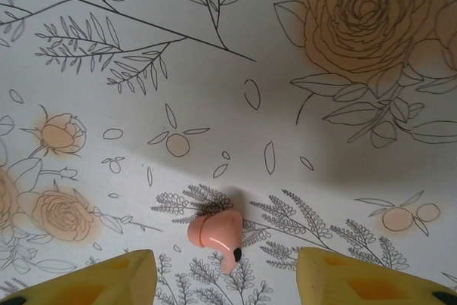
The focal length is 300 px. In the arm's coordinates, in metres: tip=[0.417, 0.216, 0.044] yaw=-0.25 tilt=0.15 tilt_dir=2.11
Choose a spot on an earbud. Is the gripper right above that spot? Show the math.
Earbud: at (217, 231)
Spot straight below the gripper: (230, 228)
Gap right in the picture ≈ -0.005 m
Gap up in the picture ≈ -0.001 m
Picture right, in the arm's axes = (cos(yaw), sin(yaw)) = (cos(-0.25), sin(-0.25)) = (0.969, -0.247)
Picture up, in the arm's axes = (-sin(yaw), cos(yaw)) = (0.247, 0.969)
Move = gap right · picture right + gap up · picture up = -0.005 · (0.969, -0.247) + (-0.001) · (0.247, 0.969) = (-0.005, 0.000) m
New position = tip + move = (0.417, 0.216) + (-0.005, 0.000) = (0.412, 0.216) m
Length of the move = √((-0.005)² + 0.000²) = 0.005 m
Lined up (within 0.02 m)? 0.005 < 0.02, so yes
